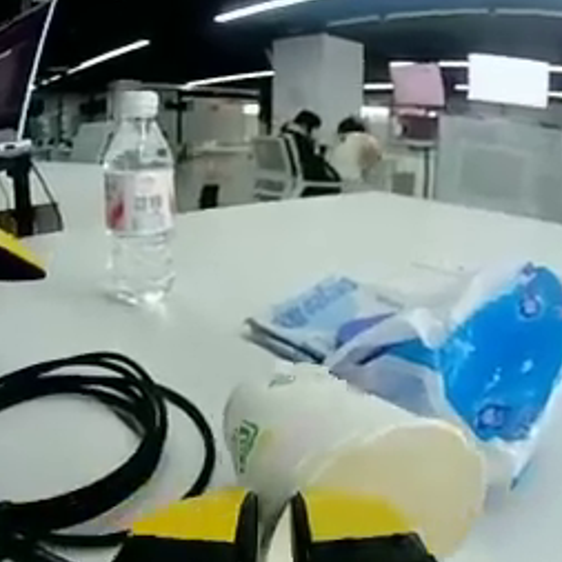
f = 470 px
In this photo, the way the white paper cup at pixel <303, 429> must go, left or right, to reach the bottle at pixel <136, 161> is left.
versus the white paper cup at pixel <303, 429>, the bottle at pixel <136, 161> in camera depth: farther
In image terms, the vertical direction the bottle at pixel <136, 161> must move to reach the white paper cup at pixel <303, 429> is down.
